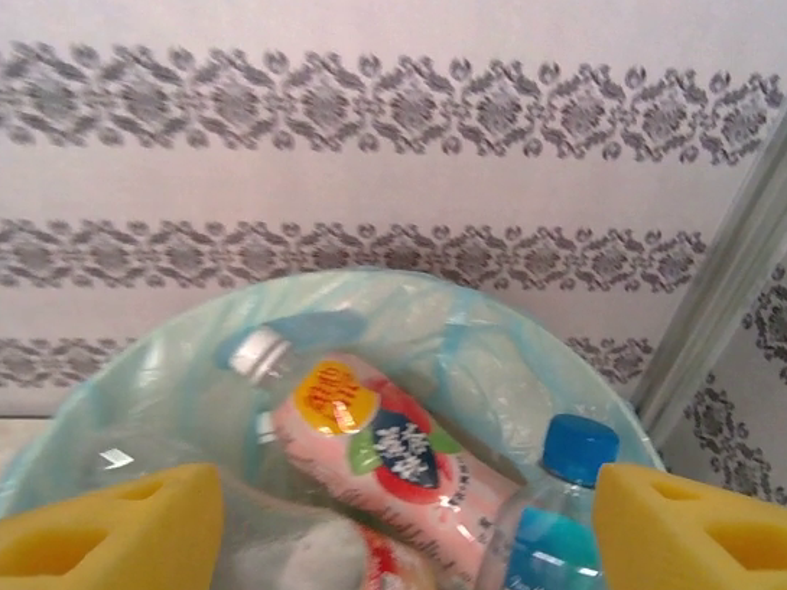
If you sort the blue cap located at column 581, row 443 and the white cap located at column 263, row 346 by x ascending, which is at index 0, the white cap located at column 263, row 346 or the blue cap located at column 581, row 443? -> The white cap.
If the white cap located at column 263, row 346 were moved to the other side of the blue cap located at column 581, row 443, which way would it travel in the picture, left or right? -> Right.
